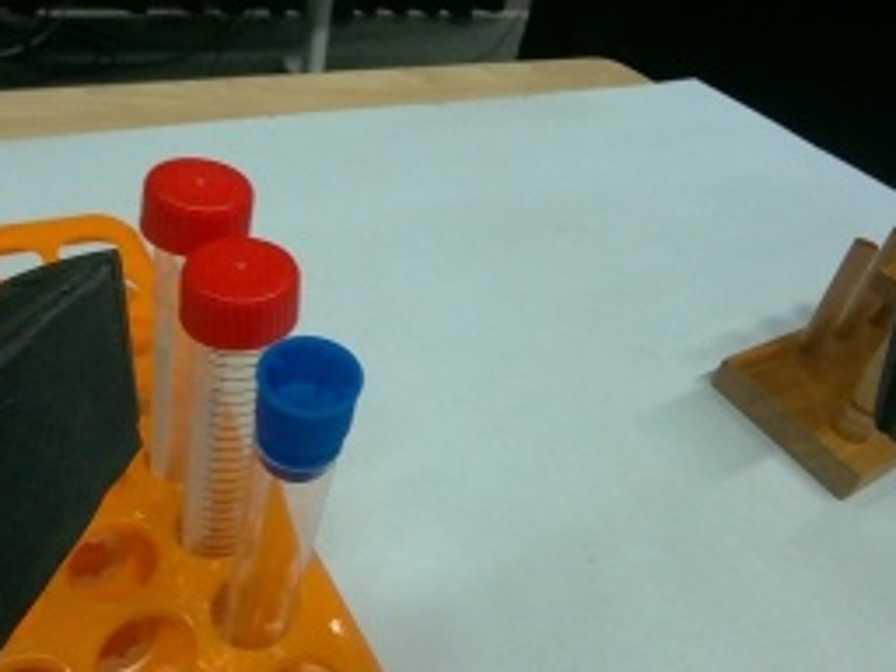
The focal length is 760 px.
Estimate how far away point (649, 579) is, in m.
0.24
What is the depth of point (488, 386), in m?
0.30
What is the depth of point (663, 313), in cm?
36.4
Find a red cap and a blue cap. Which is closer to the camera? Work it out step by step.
Red cap: at (201, 190), depth ≈ 14.5 cm
Blue cap: at (306, 365), depth ≈ 11.9 cm
Comparison: 11.9 < 14.5
Closer to the camera: blue cap
